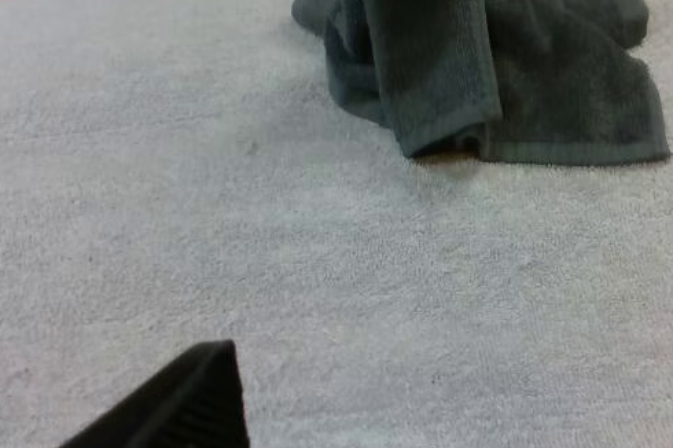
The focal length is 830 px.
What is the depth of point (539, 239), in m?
0.428
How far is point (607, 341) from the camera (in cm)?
37.9
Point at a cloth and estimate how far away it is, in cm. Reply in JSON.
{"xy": [496, 62], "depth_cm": 48.8}
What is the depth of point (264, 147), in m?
0.513
